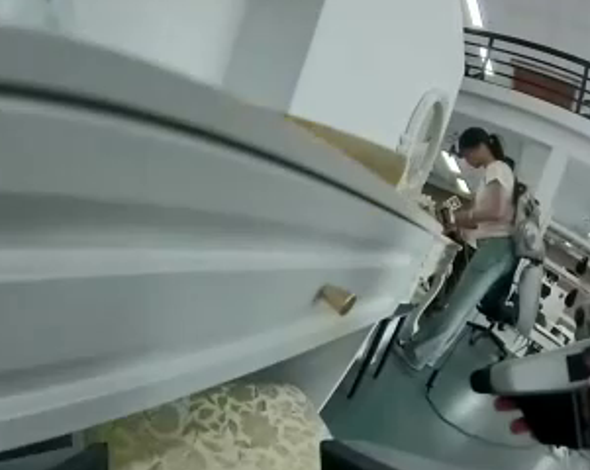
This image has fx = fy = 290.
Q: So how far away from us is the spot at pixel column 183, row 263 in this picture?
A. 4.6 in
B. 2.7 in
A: A.
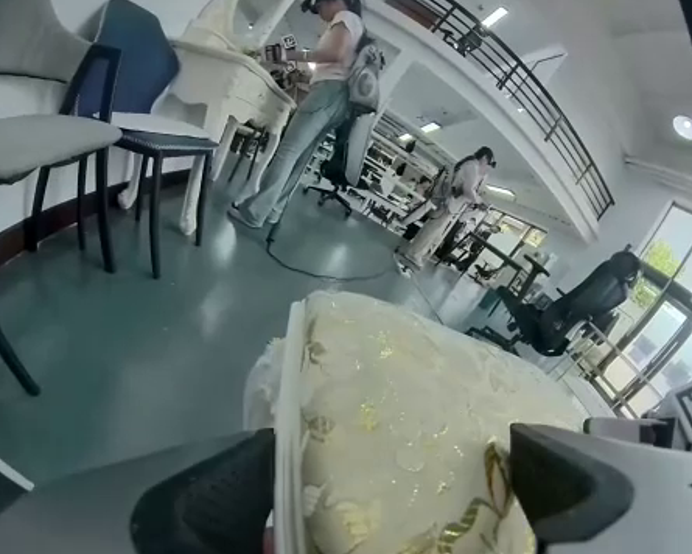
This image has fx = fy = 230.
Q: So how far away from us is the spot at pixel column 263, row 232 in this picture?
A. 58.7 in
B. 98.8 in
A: A.
